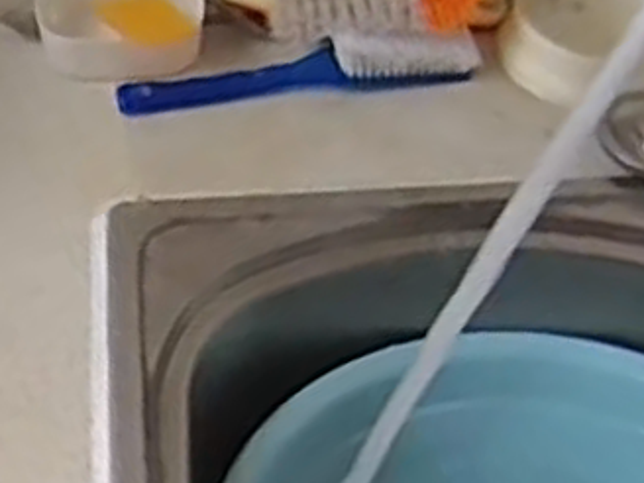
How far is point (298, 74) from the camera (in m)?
0.792
